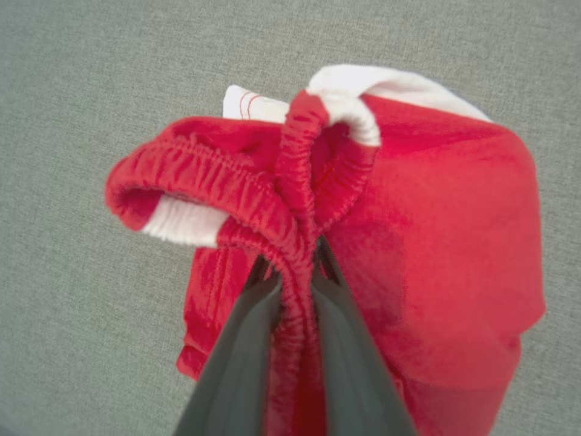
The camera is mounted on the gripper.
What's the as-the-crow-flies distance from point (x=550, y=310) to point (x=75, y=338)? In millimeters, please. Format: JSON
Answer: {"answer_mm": 291}
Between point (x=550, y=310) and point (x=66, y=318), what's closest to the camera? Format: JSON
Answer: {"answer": "point (x=550, y=310)"}
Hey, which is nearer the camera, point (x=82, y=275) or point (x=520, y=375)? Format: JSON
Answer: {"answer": "point (x=520, y=375)"}
